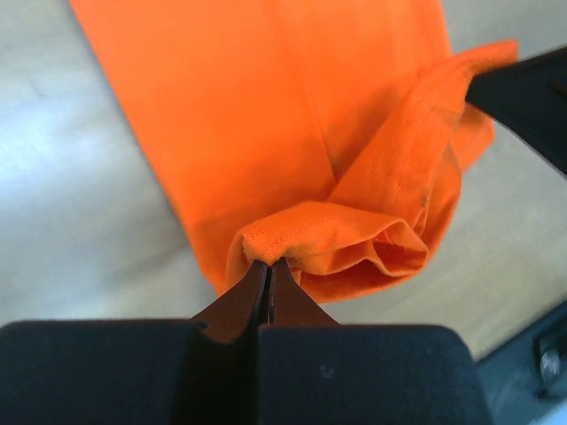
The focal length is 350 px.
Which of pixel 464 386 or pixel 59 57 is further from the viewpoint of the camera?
pixel 59 57

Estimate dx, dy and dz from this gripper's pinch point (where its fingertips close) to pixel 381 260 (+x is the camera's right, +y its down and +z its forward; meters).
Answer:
(0.053, 0.003, 0.018)

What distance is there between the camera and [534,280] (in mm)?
334

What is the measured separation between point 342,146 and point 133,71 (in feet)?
0.42

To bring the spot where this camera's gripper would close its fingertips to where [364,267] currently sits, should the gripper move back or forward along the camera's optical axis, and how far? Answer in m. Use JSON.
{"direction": "forward", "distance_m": 0.022}

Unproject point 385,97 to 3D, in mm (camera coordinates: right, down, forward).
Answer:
(65, -78, 226)

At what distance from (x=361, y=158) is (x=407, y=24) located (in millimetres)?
106

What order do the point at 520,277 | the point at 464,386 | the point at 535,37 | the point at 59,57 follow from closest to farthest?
the point at 464,386, the point at 59,57, the point at 535,37, the point at 520,277

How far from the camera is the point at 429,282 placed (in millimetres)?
283

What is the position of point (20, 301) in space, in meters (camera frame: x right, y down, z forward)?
(-0.140, 0.045, 0.182)

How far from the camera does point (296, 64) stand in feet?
0.67

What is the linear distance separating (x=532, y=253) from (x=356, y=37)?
0.863 ft

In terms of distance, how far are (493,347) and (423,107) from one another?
0.28 metres

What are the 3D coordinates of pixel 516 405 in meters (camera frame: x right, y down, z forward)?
(0.245, 0.200, 0.363)

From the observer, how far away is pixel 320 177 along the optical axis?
8.62 inches

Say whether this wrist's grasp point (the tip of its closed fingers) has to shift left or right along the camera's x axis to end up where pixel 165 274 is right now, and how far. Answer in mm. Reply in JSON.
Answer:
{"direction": "left", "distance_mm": 65}

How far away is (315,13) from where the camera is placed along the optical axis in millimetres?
201

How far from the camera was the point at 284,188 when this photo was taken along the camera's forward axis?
0.21 meters

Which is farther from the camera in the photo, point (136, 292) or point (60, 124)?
point (136, 292)

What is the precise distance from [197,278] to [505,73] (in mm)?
191

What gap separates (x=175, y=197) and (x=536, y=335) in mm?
377

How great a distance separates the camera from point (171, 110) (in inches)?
7.25

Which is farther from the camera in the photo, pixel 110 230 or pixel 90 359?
pixel 110 230

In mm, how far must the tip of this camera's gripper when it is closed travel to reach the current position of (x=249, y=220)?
64

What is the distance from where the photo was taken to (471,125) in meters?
0.19

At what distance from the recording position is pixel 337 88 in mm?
215

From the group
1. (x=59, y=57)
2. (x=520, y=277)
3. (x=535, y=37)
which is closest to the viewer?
(x=59, y=57)
